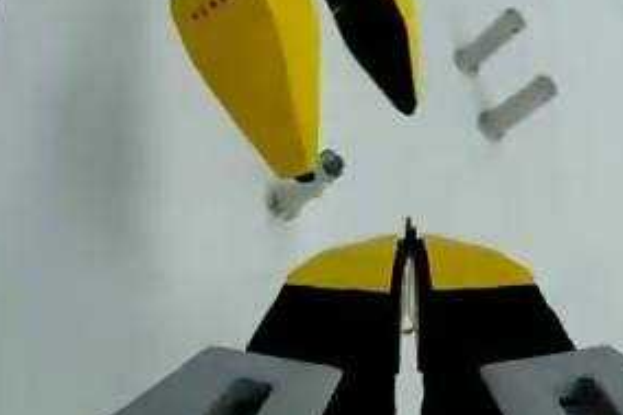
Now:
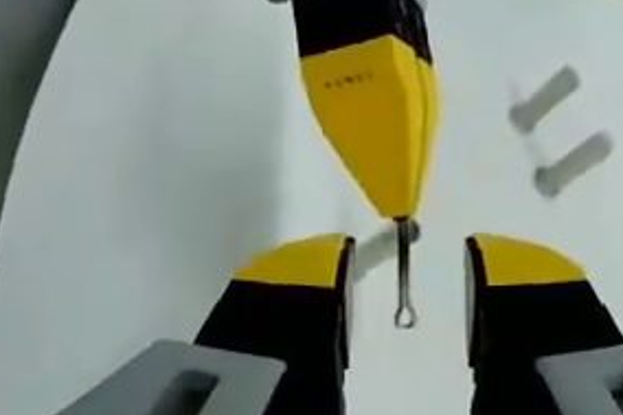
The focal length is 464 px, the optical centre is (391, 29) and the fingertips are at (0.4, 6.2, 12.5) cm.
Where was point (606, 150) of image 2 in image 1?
[550, 93]
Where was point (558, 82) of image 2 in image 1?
[502, 23]
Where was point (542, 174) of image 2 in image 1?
[487, 117]
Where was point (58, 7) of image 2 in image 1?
out of view
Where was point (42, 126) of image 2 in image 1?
out of view
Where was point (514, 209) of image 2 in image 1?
[459, 156]
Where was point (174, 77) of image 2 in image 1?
[112, 24]
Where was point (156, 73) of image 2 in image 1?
[95, 20]
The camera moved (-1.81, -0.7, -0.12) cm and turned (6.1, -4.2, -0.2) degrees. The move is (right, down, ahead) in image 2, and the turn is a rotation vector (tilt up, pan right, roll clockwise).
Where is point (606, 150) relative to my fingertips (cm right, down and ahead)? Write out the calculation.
In image 1: (550, 93)
Lens distortion: too large to triangulate
Depth ≈ 29.8 cm
Right of the camera ≈ 15.4 cm
Down from the camera ≈ 8.6 cm
From the fingertips = (right, down, depth) - fingertips = (15.4, 8.6, 29.8) - (0.4, 6.2, 12.5) = (15.0, 2.4, 17.3) cm
Would closing now pinch that exact spot? no
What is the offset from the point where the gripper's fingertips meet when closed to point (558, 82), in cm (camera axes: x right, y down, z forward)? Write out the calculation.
In image 1: (502, 23)
Lens distortion: too large to triangulate
Depth ≈ 34.1 cm
Right of the camera ≈ 12.9 cm
Down from the camera ≈ 4.1 cm
From the fingertips = (right, down, depth) - fingertips = (12.9, 4.1, 34.1) - (0.4, 6.2, 12.5) = (12.5, -2.1, 21.6) cm
Would closing now pinch that exact spot? no
